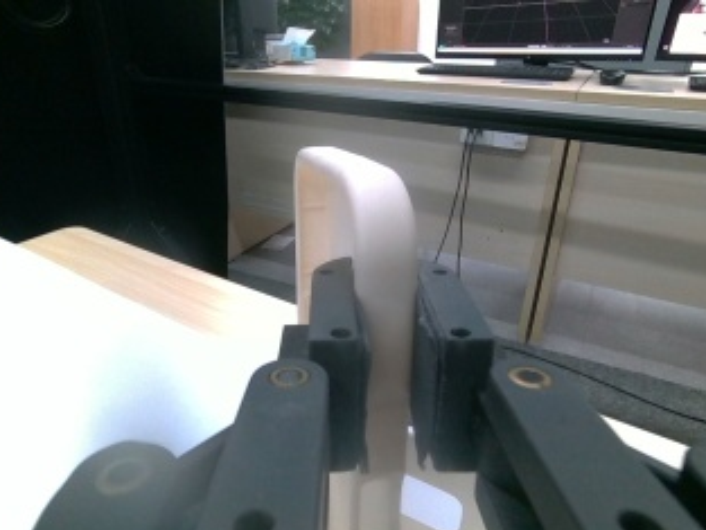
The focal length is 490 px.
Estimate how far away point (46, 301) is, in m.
0.442
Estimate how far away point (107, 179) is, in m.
1.569
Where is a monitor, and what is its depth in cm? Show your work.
Pixel: (546, 30)
Edge pixels: (438, 31), (648, 31)
Size in pixels = 648 - 438 = 210 px
Actual size ≈ 58.5 cm
Depth = focal length · actual size / size in pixels = 490 · 58.5 / 210 = 136.5 cm
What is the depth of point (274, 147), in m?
1.667
